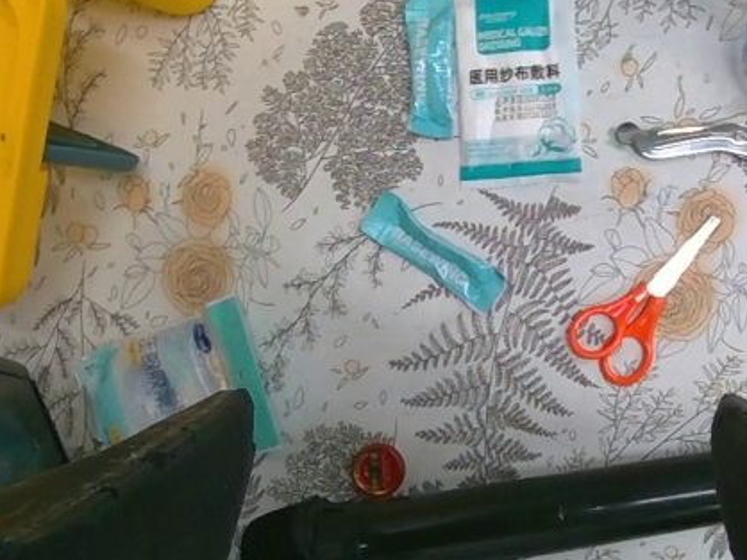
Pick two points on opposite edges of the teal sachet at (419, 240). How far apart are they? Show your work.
True size ~ 7.5 cm
Opposite edges: (372, 208), (499, 295)
Size in pixels = sqrt((499 - 372)**2 + (295 - 208)**2) = 154 px
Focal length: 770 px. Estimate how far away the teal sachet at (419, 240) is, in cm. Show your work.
Distance from the camera = focal length * true size / size in pixels = 770 * 7.5 / 154 = 37.5 cm
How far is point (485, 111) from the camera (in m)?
0.375
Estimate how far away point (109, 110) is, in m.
0.398
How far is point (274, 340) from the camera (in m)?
0.390
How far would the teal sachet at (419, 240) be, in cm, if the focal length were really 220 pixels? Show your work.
Distance from the camera = focal length * true size / size in pixels = 220 * 7.5 / 154 = 10.7 cm
